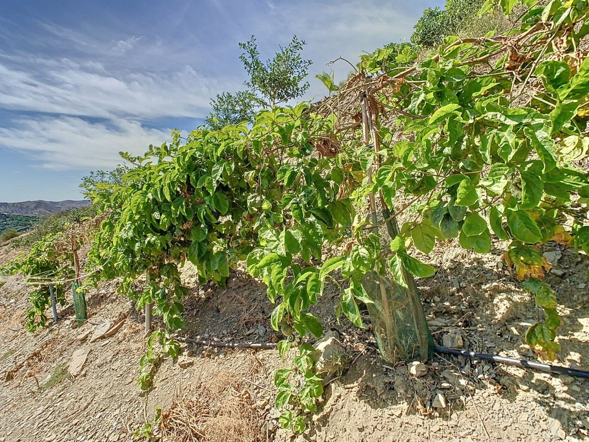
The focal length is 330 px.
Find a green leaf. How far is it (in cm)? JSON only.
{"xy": [531, 185], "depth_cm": 92.0}
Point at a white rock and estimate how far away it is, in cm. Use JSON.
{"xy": [328, 353], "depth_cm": 184.8}
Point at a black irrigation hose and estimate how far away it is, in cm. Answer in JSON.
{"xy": [229, 344], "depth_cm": 235.0}
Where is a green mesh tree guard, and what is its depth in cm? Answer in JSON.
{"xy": [395, 306], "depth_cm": 160.0}
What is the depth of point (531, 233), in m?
0.97
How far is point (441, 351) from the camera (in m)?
1.69
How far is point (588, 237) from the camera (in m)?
1.12
